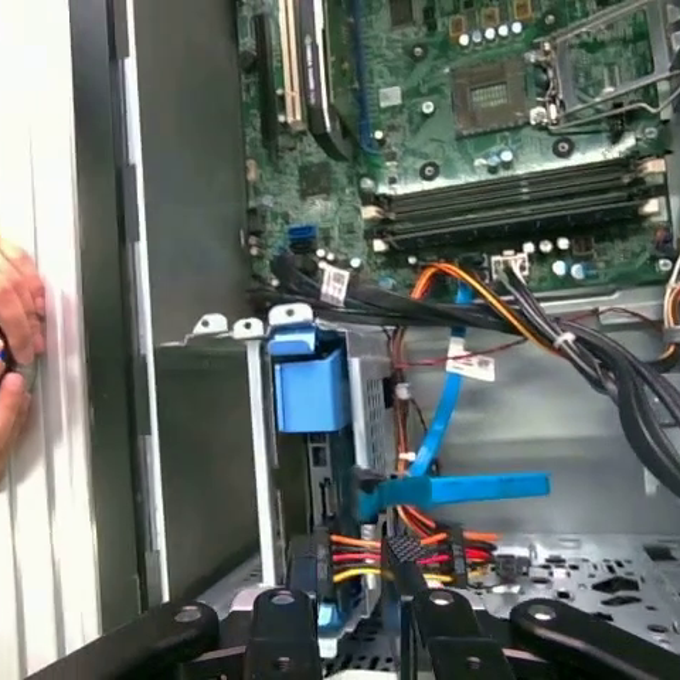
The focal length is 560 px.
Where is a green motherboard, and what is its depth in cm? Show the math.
Position in the image: (437, 84)
Endpoints: (247, 147), (667, 147)
Apparent size = 667 - 247 = 420 px
Real size ≈ 24.7 cm
Depth = focal length × real size / apparent size = 560 × 24.7 / 420 = 32.9 cm
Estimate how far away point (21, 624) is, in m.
0.45
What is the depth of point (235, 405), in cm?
33.8
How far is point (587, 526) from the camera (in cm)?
31.9
